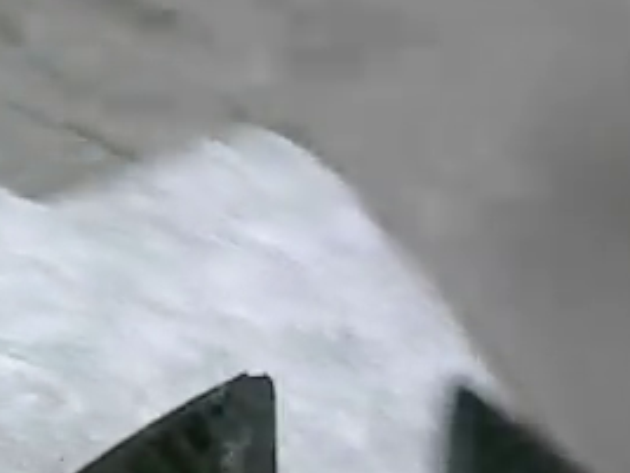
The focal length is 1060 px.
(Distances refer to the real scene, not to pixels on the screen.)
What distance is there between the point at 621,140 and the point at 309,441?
0.312 ft

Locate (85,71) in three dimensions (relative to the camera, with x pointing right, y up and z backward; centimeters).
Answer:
(-3.9, 2.8, -18.0)

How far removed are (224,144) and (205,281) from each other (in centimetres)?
3.0

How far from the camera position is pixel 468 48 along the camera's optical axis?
164mm

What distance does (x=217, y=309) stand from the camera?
0.205 metres

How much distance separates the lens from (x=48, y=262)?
20.3 cm

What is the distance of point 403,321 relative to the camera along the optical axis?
201 mm

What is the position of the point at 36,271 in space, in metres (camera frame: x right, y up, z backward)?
(-0.053, -0.007, -0.205)

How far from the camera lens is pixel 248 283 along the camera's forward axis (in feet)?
0.657

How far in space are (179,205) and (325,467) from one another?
0.226ft

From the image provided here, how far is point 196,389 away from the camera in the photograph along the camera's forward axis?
217 mm

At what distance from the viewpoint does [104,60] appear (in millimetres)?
178

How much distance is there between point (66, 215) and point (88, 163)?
0.013 metres

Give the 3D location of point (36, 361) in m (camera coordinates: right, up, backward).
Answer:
(-0.056, -0.025, -0.217)

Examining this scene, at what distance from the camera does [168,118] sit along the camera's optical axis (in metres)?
0.183

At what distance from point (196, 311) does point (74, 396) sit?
0.036 metres

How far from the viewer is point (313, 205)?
7.44 inches
